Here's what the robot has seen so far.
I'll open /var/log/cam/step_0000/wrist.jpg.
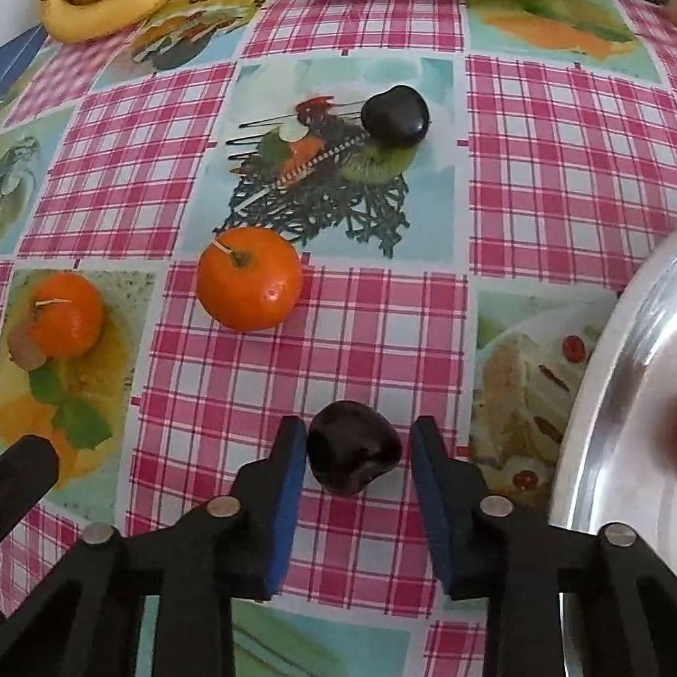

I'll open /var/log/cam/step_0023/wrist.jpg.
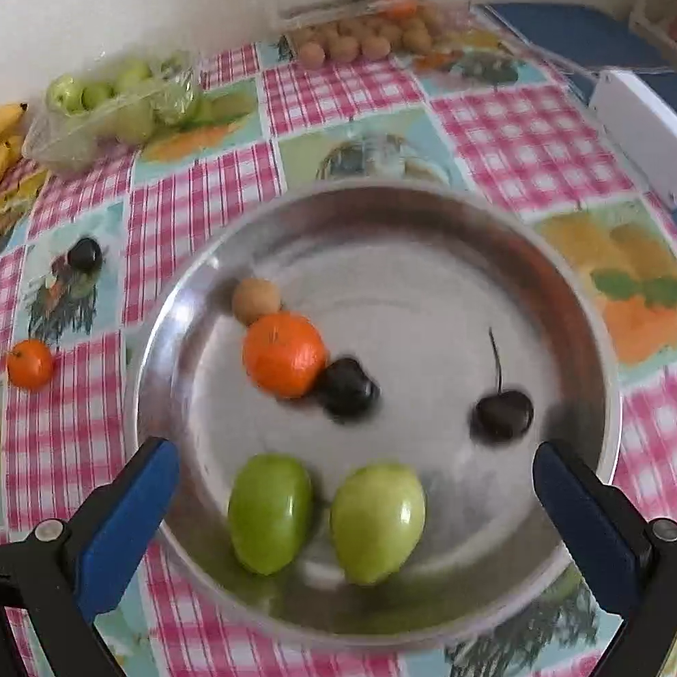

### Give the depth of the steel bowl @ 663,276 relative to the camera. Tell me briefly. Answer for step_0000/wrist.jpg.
That's 0.107 meters.

